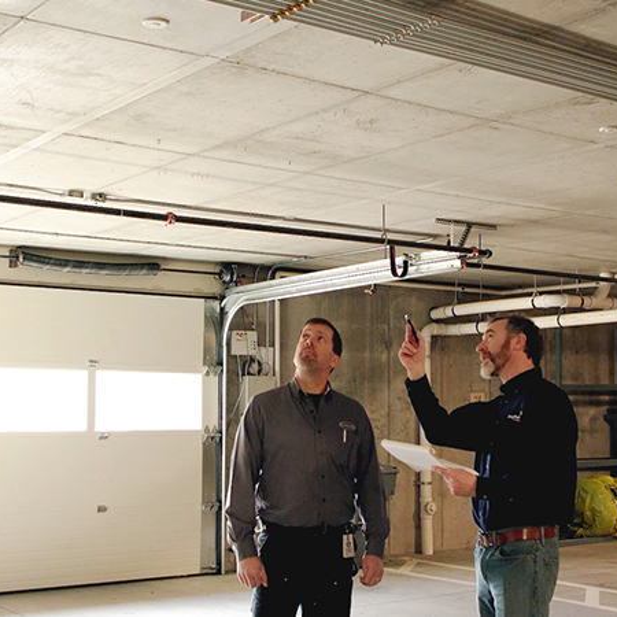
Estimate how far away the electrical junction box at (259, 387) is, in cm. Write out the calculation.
Endpoints: (241, 398), (275, 377)
Actual size ≈ 36.5 cm
Size in the image = √((275 − 241)² + (398 − 377)²) = 40 px
Focal length ≈ 1010 px
Depth = focal length × actual size / size in the image = 1010 × 36.5 / 40 = 921.6 cm
